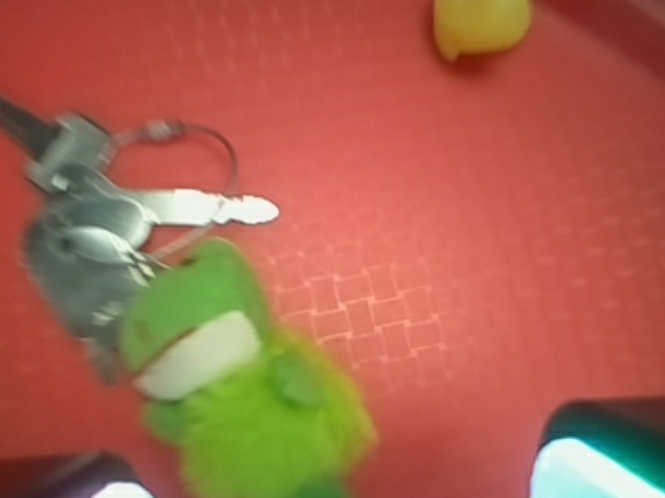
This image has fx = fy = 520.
What's the distance from my viewpoint to the point at (14, 406)? I need it in metres. No need to be exact. Just the number.
0.13
Find any keys and give the pixel. Not visible? Then just say null.
(97, 218)
Where in the image do you see the green animal, and how far from the camera (in metres)? Not visible? Then just say null.
(253, 411), 0.10 m
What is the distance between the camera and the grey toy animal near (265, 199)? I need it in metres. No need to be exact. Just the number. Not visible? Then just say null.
null
